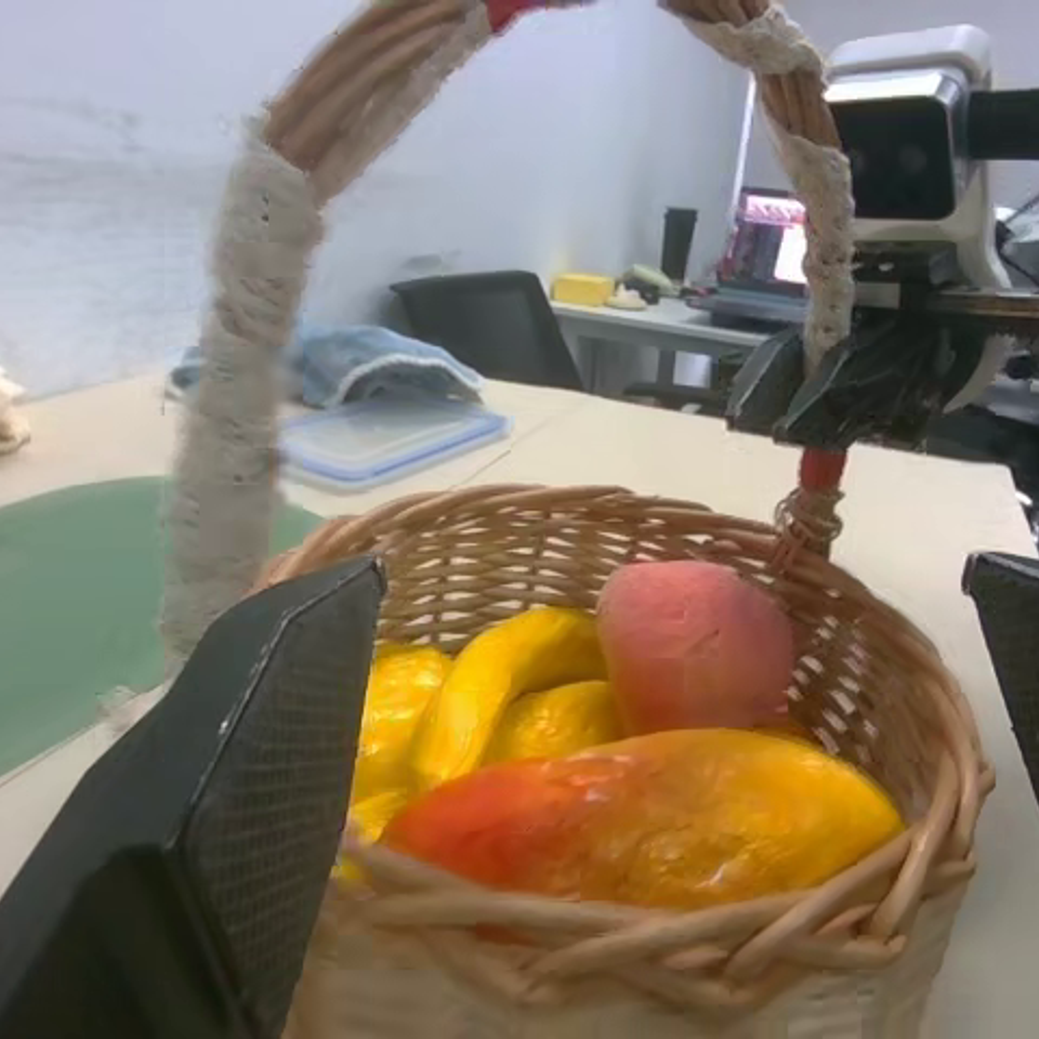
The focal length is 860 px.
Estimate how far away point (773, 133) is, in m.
0.21
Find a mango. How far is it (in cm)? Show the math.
Location: (698, 817)
Opposite edges: (392, 819), (901, 819)
Size in pixels = 901 - 392 = 509 px
Real size: about 11.9 cm
Distance from the camera = focal length * real size / size in pixels = 860 * 11.9 / 509 = 20.1 cm
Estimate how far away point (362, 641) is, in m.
0.09
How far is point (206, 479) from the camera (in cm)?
15.8
